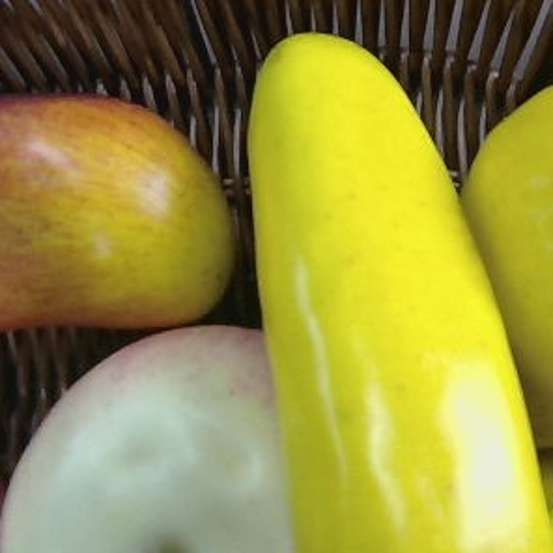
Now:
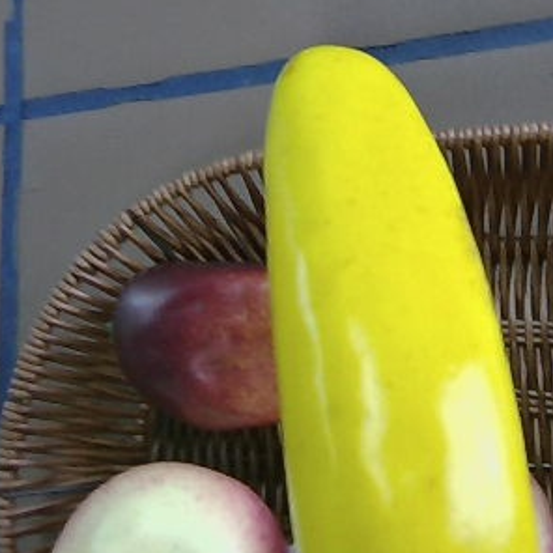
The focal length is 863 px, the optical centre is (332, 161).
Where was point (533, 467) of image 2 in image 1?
hidden
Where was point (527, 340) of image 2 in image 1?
hidden
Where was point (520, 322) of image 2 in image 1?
hidden
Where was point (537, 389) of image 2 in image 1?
hidden
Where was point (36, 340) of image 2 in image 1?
out of view
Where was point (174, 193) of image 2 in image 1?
out of view
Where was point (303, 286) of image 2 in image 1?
moved
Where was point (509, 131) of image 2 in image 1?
out of view
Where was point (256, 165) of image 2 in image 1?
out of view
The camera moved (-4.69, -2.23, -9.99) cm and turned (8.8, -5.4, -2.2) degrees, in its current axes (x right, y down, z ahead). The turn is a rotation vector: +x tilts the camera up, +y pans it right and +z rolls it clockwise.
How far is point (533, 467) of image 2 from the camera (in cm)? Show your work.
In image 1: hidden, so can't triangulate
Depth ≈ 30.4 cm
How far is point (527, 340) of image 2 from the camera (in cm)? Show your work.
In image 1: hidden, so can't triangulate
Depth ≈ 31.6 cm
